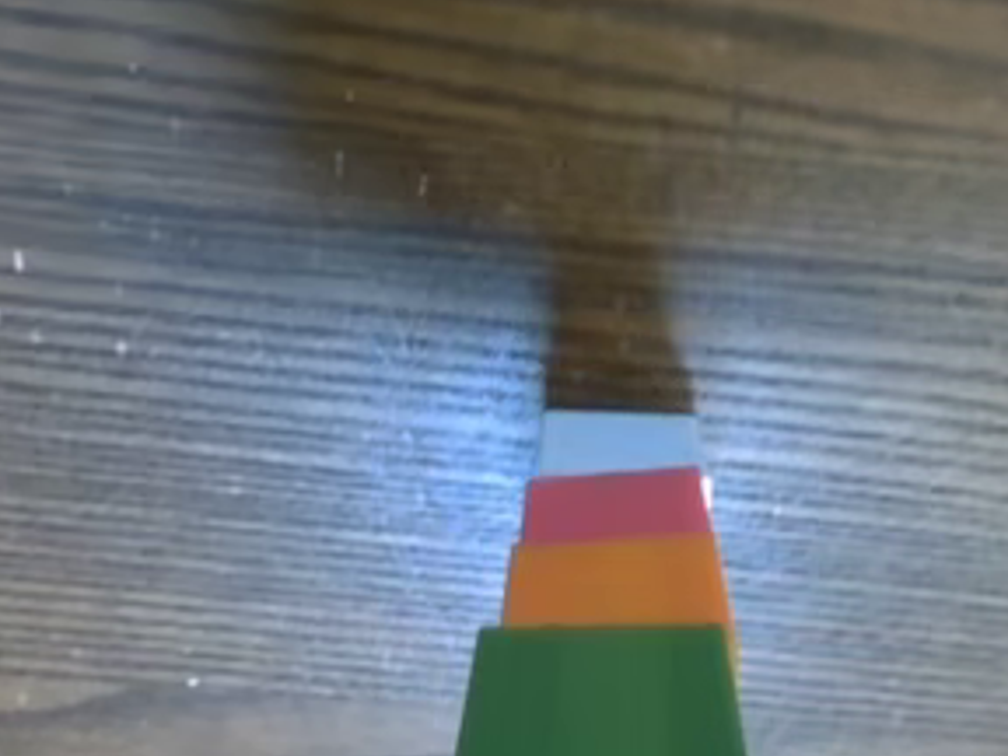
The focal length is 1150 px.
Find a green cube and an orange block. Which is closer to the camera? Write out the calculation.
Green cube: at (600, 701), depth ≈ 10.5 cm
Orange block: at (638, 579), depth ≈ 13.5 cm
Compare the depths: 10.5 < 13.5
Closer to the camera: green cube
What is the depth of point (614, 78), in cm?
17.1
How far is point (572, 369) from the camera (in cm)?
18.9
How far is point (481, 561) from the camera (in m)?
0.20
